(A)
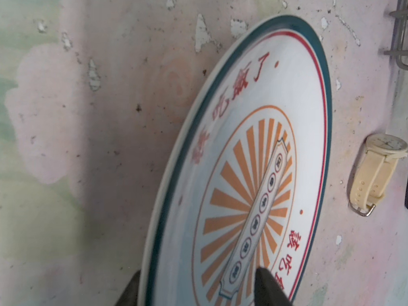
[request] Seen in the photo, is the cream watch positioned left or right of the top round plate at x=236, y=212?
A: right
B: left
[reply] A
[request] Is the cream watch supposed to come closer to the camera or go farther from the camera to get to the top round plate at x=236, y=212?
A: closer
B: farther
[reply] A
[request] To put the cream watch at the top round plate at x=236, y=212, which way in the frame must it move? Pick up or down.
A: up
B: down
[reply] B
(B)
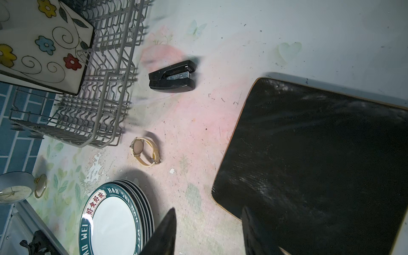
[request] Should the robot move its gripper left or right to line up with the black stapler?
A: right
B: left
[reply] B
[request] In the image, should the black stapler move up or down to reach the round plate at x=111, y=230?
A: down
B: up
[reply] A
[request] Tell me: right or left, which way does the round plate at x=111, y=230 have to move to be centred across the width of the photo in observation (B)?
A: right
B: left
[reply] A
